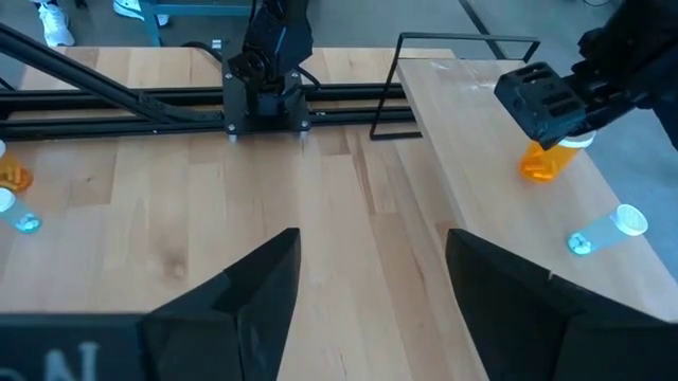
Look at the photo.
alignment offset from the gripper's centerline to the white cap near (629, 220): 23.4 cm right / 7.0 cm down
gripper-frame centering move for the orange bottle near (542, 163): 20.1 cm right / 4.4 cm down
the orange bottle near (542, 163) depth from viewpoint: 35.3 cm
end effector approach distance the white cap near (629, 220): 16.1 cm
